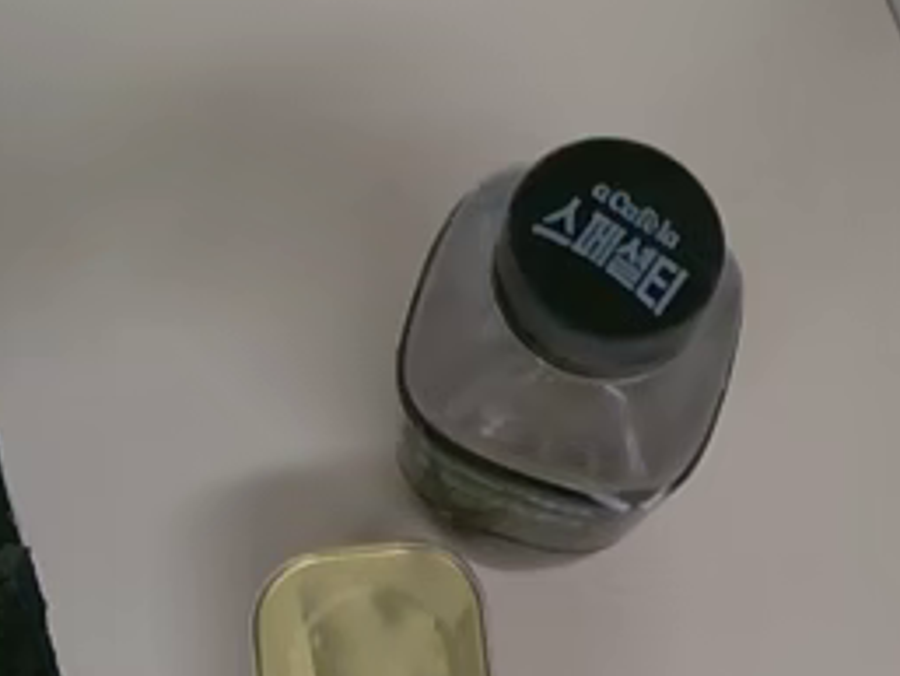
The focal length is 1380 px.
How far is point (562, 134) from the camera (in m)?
0.423
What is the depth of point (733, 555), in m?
0.402
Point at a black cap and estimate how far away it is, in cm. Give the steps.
Location: (607, 253)
Endpoints: (572, 370), (646, 148)
Apparent size = sqrt((646 - 572)^2 + (370 - 148)^2) = 234 px
Physical size: about 4.1 cm
Depth = focal length * physical size / apparent size = 1380 * 4.1 / 234 = 24.2 cm
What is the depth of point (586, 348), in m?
0.238
